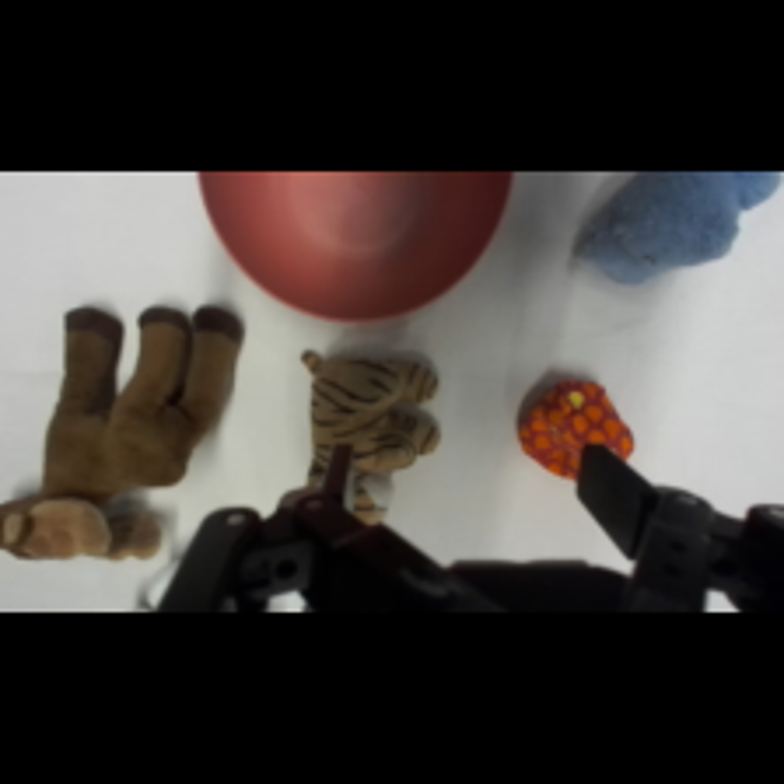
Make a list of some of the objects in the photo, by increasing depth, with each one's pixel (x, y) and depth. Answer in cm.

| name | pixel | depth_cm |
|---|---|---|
| blue plush toy | [663, 222] | 23.6 |
| striped tiger plush toy | [369, 407] | 25.7 |
| brown plush toy | [103, 442] | 27.6 |
| orange patterned beanbag | [568, 418] | 28.7 |
| red bowl | [337, 246] | 30.0 |

